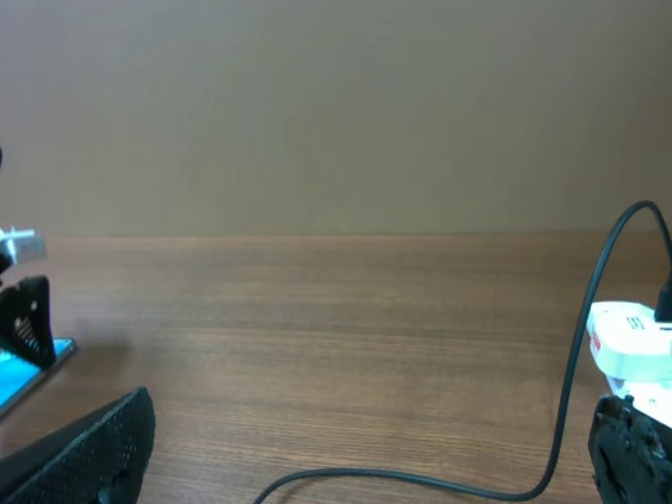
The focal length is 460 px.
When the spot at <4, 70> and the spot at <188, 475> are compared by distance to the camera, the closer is the spot at <188, 475>.
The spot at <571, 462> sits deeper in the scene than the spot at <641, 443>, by 8.1 inches.
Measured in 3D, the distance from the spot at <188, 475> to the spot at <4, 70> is 25.0 inches.
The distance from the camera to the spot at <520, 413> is 12.6 inches.
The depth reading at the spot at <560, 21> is 18.7 inches.
